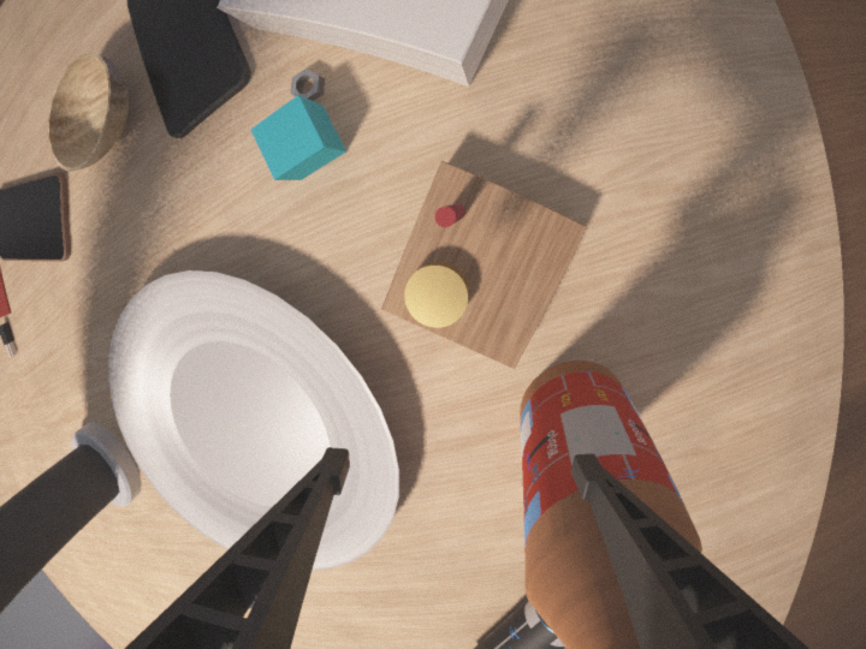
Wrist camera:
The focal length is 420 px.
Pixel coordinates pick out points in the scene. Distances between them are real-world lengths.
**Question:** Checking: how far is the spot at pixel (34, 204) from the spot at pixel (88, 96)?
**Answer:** Around 12.2 cm

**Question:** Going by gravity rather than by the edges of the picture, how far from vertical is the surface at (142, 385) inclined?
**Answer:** Around 65°

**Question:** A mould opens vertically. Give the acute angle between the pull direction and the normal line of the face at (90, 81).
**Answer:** Around 52°

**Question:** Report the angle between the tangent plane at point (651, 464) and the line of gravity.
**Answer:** Around 1°

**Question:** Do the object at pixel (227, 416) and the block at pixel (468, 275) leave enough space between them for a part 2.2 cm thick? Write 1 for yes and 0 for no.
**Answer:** 1

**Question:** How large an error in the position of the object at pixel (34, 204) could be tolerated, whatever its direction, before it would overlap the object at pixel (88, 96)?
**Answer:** Around 4.3 cm

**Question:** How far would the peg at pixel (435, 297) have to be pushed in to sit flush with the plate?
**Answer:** Around 1.0 cm

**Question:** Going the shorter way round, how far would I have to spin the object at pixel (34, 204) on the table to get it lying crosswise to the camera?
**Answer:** Around 3°

